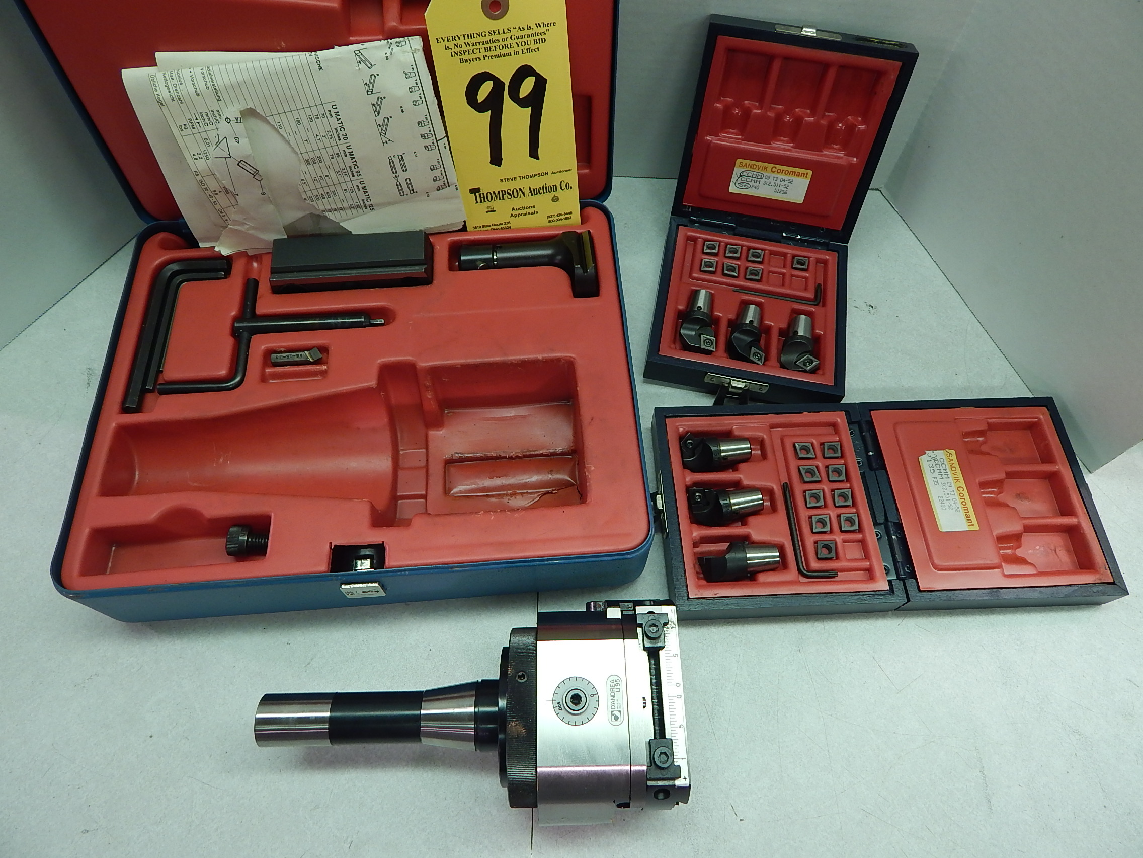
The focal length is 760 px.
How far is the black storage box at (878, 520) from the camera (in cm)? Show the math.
Edges: (657, 514), (1090, 496)
Physical size: about 25.5 cm
Size in pixels = sqrt((1090 - 657)^2 + (514 - 496)^2) = 433 px
Depth = focal length * physical size / size in pixels = 760 * 25.5 / 433 = 44.8 cm
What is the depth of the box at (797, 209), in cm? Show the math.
Edges: (812, 26), (739, 402)
Physical size: about 23.9 cm
Size in pixels = sqrt((812 - 739)^2 + (402 - 26)^2) = 383 px
Depth = focal length * physical size / size in pixels = 760 * 23.9 / 383 = 47.4 cm
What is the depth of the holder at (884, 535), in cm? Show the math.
Edges: (657, 514), (1093, 496)
Physical size: about 25.7 cm
Size in pixels = sqrt((1093 - 657)^2 + (514 - 496)^2) = 436 px
Depth = focal length * physical size / size in pixels = 760 * 25.7 / 436 = 44.8 cm
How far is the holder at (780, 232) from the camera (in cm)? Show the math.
Edges: (812, 26), (734, 401)
Physical size: about 23.9 cm
Size in pixels = sqrt((812 - 734)^2 + (401 - 26)^2) = 383 px
Depth = focal length * physical size / size in pixels = 760 * 23.9 / 383 = 47.4 cm
